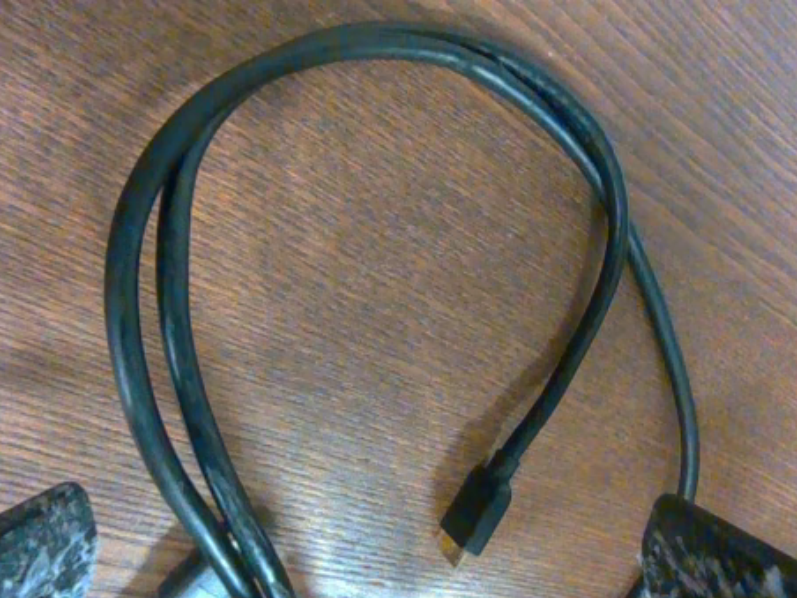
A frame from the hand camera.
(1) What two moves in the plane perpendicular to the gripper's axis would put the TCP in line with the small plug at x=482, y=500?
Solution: 3.0 centimeters to the right, 4.8 centimeters down.
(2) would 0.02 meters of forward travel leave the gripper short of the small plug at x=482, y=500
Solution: Yes.
